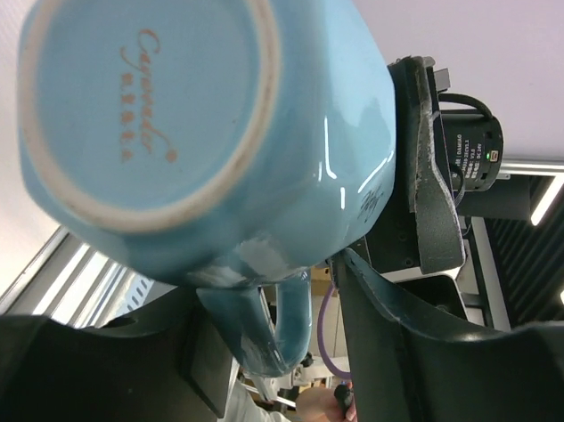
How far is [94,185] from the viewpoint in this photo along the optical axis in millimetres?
53

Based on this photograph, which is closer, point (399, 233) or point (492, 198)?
point (399, 233)

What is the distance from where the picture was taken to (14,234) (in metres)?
0.259

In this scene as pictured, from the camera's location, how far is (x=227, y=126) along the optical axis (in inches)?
1.89

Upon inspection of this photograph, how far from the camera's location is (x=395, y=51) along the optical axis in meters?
0.660

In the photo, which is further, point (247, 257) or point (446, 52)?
point (446, 52)

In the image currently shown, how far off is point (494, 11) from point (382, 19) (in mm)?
186

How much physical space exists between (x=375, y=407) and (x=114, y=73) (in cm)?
8.9

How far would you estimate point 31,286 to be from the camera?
0.277 m

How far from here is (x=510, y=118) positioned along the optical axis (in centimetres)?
72.6

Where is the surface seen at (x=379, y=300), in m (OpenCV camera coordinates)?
(0.024, 0.023, 0.087)

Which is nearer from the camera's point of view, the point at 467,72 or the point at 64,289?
the point at 64,289

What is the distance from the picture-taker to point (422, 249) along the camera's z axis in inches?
6.48

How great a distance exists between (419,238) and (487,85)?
0.675m

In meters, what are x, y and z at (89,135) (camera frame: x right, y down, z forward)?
(-0.030, -0.012, 0.054)

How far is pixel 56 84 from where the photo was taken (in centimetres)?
5.5

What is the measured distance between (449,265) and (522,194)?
91.8 centimetres
